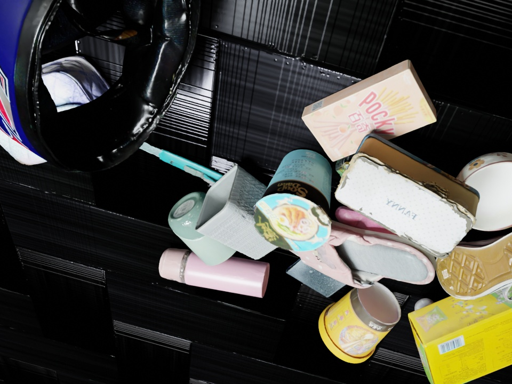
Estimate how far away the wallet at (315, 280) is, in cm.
88.5
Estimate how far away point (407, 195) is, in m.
0.59
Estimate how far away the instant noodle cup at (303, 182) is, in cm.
70.0
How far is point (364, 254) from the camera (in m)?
0.71
